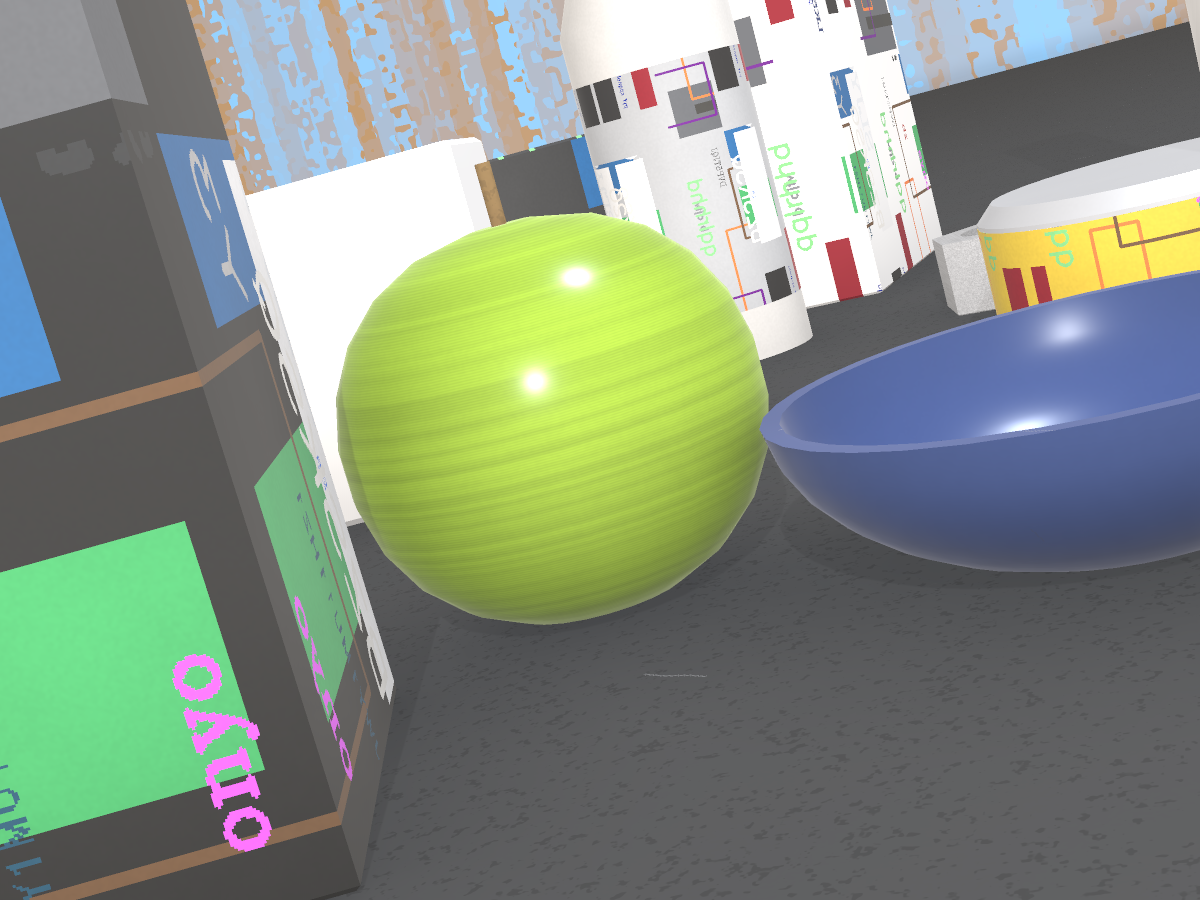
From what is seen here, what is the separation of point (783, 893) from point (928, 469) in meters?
0.067

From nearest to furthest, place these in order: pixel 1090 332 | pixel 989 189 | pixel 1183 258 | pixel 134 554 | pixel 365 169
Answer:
pixel 134 554
pixel 1090 332
pixel 1183 258
pixel 365 169
pixel 989 189

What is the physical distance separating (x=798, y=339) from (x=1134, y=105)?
2.442ft

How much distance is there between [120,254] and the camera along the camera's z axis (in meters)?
0.182

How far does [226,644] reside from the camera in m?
0.189

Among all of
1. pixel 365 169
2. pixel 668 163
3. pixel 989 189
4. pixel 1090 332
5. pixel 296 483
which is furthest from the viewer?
pixel 989 189

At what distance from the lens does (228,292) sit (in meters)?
0.217

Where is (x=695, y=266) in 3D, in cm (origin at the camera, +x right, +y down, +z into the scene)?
(1.5, -2.9, 26.9)

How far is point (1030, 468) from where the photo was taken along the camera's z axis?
8.15 inches

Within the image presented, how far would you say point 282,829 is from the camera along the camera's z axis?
0.633 feet

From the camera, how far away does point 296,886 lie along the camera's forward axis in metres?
0.194

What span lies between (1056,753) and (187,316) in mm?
103

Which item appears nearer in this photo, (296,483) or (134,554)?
(134,554)

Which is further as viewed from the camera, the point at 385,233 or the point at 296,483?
the point at 385,233

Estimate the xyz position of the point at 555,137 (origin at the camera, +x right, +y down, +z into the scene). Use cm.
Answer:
(-8.6, -60.1, 332.1)

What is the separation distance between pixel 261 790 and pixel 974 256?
329mm

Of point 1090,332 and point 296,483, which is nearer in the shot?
point 296,483

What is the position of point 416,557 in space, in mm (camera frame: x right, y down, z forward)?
(-28, 16, 263)

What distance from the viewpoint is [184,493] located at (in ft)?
0.611

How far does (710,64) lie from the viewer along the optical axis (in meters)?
0.491

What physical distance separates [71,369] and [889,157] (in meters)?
0.469

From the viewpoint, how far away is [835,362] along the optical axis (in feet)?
1.518

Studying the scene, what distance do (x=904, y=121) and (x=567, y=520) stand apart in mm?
430
